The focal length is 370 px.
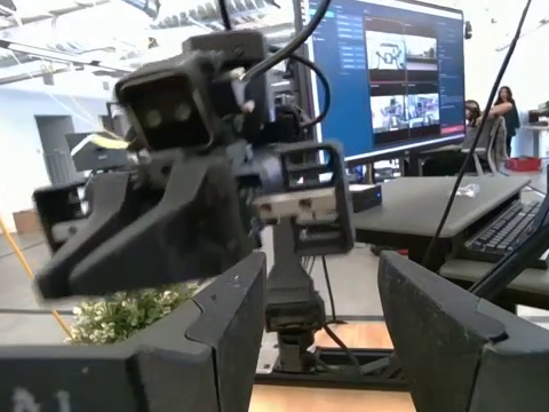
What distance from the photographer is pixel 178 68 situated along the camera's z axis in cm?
17.5

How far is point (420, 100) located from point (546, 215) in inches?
30.25

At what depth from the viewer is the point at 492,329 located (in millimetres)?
61

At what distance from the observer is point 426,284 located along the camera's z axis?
0.08 m

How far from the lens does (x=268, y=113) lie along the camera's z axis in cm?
22.8

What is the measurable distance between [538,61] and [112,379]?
546.0cm

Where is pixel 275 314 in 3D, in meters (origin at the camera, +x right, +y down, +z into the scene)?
(0.001, 0.155, 0.528)

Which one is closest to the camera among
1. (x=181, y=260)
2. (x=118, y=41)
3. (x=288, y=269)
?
(x=181, y=260)

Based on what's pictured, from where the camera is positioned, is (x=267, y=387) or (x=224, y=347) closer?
(x=224, y=347)

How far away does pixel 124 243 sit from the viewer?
0.15m

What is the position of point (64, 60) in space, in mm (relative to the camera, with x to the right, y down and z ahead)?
(-3128, -2178, 5656)

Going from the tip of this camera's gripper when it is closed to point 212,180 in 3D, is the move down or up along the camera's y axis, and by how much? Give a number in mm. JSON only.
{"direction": "up", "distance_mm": 32}

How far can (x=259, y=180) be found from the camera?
18.7 cm

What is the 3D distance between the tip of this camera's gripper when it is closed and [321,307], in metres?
0.45

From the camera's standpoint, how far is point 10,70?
5.83 metres

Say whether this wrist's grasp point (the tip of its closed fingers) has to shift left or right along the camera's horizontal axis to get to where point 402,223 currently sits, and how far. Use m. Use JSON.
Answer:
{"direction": "right", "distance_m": 0.270}

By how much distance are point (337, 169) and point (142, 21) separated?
20.161 feet

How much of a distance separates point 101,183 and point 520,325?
19.4 cm

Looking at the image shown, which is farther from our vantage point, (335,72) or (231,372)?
(335,72)

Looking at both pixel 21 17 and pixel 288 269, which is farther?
pixel 21 17

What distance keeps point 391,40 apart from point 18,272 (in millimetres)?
4831

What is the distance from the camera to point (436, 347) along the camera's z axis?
0.240 feet

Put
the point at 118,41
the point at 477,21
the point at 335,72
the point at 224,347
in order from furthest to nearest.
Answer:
1. the point at 118,41
2. the point at 477,21
3. the point at 335,72
4. the point at 224,347

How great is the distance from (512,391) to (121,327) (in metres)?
0.46

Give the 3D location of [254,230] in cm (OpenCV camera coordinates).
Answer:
(-1.0, 1.2, 18.3)

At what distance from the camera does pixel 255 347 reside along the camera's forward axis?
0.287 ft

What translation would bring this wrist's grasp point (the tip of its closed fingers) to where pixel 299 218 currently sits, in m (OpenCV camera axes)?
(-0.004, -0.014, 0.068)
